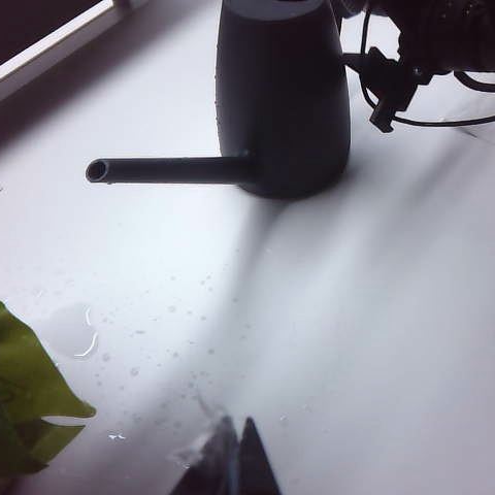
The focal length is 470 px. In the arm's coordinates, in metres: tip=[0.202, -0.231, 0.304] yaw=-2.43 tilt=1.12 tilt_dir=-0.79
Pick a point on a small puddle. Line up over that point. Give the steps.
Small puddle: pixel (83, 331)
Spot straight below the gripper: below the image
Error right in the image ≈ -0.201 m
Error up in the image ≈ 0.152 m
Image right, in the arm's axes = (cos(yaw), sin(yaw)) = (cos(-2.43), sin(-2.43)) = (-0.757, -0.653)
Image up, in the arm's axes = (-sin(yaw), cos(yaw)) = (0.653, -0.757)
Move = error right × image right + error up × image up = -0.201 × (-0.757, -0.653) + 0.152 × (0.653, -0.757) = (0.251, 0.016) m
Target = tip + move = (0.202, -0.231) + (0.251, 0.016) = (0.453, -0.215) m
Distance to move = √(0.251² + 0.016²) = 0.252 m
Lined up already (within 0.02 m)? 0.252 ≥ 0.02, so no
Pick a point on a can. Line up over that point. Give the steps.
Can: pixel (284, 97)
Spot straight below the gripper: below the image
Error right in the image ≈ -0.011 m
Error up in the image ≈ 0.297 m
Image right, in the arm's axes = (cos(yaw), sin(yaw)) = (cos(-2.43), sin(-2.43)) = (-0.757, -0.653)
Image up, in the arm's axes = (-sin(yaw), cos(yaw)) = (0.653, -0.757)
Move = error right × image right + error up × image up = -0.011 × (-0.757, -0.653) + 0.297 × (0.653, -0.757) = (0.202, -0.218) m
Target = tip + move = (0.202, -0.231) + (0.202, -0.218) = (0.404, -0.449) m
Distance to move = √(0.202² + (-0.218)²) = 0.297 m
Lined up already (within 0.02 m)? 0.297 ≥ 0.02, so no
